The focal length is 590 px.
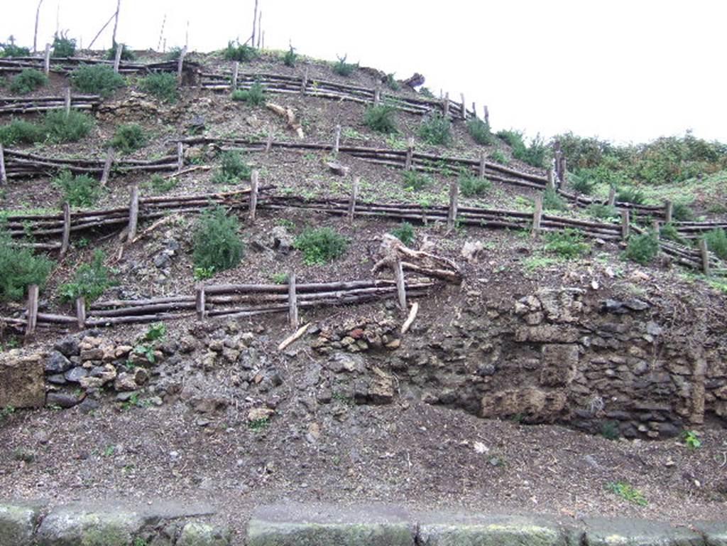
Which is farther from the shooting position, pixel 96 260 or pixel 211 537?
pixel 96 260

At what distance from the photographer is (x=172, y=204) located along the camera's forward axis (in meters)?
9.66

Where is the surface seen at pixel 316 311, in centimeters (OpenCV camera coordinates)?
(-61, 51, 769)

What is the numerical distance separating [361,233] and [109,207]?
4.38 meters

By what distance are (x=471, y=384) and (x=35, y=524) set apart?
4741 millimetres

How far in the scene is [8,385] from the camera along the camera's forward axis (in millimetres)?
6551

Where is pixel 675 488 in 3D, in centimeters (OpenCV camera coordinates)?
(342, 236, 644)

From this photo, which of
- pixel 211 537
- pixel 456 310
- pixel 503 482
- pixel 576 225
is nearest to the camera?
pixel 211 537

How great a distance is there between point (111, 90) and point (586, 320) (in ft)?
42.8

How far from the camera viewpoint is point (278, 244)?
9031 mm

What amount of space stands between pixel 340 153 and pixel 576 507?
907 cm

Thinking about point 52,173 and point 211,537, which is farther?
point 52,173

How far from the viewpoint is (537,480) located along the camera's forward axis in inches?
251

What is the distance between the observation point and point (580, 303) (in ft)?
24.2

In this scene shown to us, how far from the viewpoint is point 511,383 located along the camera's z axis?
23.5ft

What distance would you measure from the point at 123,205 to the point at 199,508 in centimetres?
620

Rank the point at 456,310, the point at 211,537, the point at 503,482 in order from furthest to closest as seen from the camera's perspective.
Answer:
the point at 456,310
the point at 503,482
the point at 211,537

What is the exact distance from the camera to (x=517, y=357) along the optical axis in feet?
23.9

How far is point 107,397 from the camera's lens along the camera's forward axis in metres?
6.71

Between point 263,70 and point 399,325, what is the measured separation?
1217 cm

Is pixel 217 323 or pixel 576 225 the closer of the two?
pixel 217 323

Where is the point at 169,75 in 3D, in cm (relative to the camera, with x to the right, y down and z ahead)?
(-514, -523, 1553)

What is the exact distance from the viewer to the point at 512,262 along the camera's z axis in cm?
825
